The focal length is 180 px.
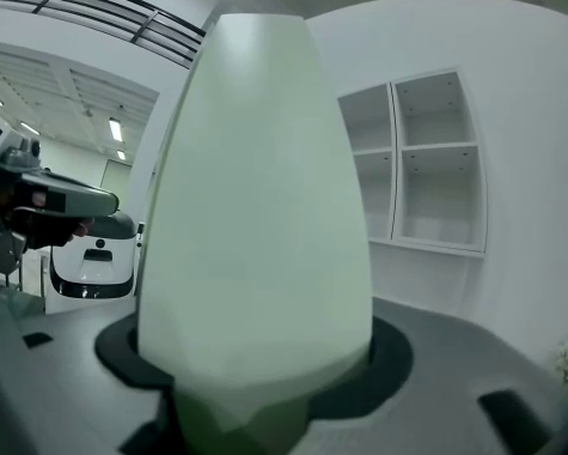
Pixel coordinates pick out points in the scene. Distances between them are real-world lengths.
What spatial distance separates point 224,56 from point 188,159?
7.5 centimetres

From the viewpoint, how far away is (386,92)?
621mm

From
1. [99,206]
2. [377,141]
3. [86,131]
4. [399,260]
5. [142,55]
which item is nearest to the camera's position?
[99,206]

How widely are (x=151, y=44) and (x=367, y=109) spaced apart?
264.5 cm

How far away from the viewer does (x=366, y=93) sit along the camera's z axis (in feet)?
2.163

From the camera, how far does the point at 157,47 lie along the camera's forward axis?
1.213 m

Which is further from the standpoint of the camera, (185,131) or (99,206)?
(99,206)

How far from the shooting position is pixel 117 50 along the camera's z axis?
785 millimetres

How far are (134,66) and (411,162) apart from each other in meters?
2.431

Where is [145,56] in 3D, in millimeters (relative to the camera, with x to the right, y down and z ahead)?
(-1400, -1786, 1021)

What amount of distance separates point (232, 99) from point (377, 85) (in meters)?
0.864

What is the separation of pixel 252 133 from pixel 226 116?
0.047 ft

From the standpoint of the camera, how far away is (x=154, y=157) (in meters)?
1.382

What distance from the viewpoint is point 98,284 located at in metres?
0.685

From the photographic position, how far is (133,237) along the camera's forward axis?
883 millimetres

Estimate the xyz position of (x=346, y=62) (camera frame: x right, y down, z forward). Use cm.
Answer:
(50.2, -112.3, 96.4)

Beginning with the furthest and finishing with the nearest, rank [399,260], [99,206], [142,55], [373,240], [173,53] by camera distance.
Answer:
[173,53] > [142,55] > [399,260] > [373,240] > [99,206]

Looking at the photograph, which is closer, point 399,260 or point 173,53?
point 399,260

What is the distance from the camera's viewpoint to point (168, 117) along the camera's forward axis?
138.9cm

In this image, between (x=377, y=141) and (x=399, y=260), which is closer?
(x=399, y=260)

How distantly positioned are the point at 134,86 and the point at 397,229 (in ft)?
7.996

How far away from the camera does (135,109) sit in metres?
1.815

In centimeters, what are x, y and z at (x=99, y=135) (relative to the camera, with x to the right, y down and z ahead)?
(-434.2, -207.2, 255.9)
